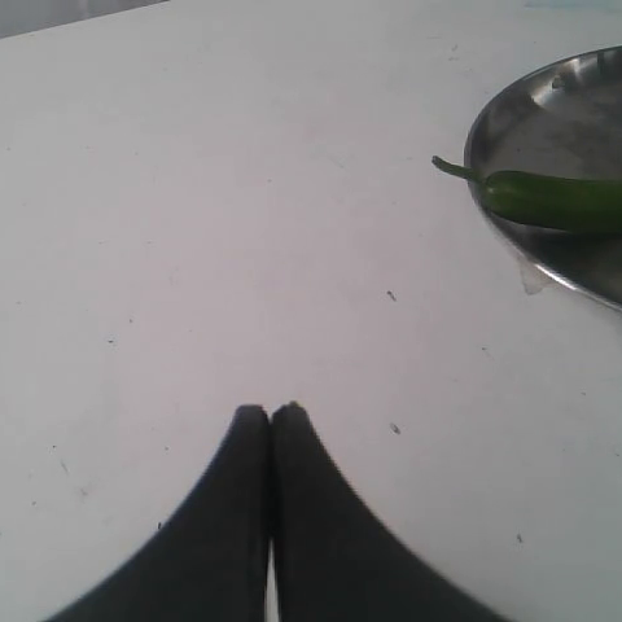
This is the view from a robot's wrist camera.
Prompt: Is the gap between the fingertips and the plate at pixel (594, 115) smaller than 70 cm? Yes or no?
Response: yes

